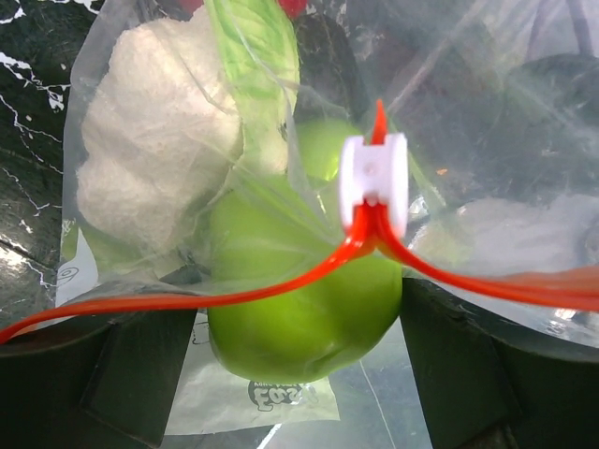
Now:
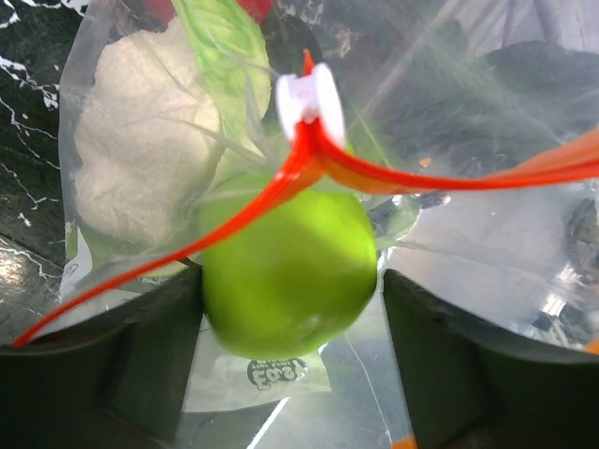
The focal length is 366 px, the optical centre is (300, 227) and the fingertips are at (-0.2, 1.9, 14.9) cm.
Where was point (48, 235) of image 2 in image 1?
[50, 242]
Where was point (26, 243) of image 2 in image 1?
[27, 251]
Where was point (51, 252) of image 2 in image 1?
[54, 260]
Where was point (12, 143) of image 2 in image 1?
[14, 146]
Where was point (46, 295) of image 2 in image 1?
[47, 304]
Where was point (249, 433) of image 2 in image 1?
out of view
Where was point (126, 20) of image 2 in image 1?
[147, 6]
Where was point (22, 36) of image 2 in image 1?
[28, 33]
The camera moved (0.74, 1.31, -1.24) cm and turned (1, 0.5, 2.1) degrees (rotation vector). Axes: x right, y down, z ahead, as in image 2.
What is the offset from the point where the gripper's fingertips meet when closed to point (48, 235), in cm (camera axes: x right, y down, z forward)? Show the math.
Match in image 1: (50, 242)
Lens distortion: small
Without the rotation = (50, 242) rotated by (-1, -0.5, -2.1) degrees = (46, 258)
Parallax in y = 258 - 235 = 23 px
Pixels from centre = 258 - 227 = 31 px
Depth = (focal length * move down - pixels from centre * move ahead) / parallax = (366 * 1.31 - 31 * (-1.24)) / 23 = (479.46 - (-38.44)) / 23 = 517.9 / 23 = 22.5 cm
Right of the camera ≈ -15.7 cm
Down from the camera ≈ 0.5 cm
From the fingertips = (right, down, depth) - fingertips = (-15.7, 0.5, 22.5) - (-0.2, 1.9, 14.9) = (-15.5, -1.4, 7.6) cm
Would the fingertips close on that exact spot? no
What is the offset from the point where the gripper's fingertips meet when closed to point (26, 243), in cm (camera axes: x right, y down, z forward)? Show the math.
Match in image 1: (27, 251)
Lens distortion: small
Without the rotation = (27, 251) rotated by (-1, -0.5, -2.1) degrees = (23, 268)
Parallax in y = 268 - 243 = 25 px
Pixels from centre = 268 - 227 = 41 px
Depth = (focal length * move down - pixels from centre * move ahead) / parallax = (366 * 1.31 - 41 * (-1.24)) / 25 = (479.46 - (-50.84)) / 25 = 530.3 / 25 = 21.2 cm
Right of the camera ≈ -16.1 cm
Down from the camera ≈ 0.9 cm
From the fingertips = (right, down, depth) - fingertips = (-16.1, 0.9, 21.2) - (-0.2, 1.9, 14.9) = (-15.9, -1.0, 6.3) cm
Would the fingertips close on that exact spot? no
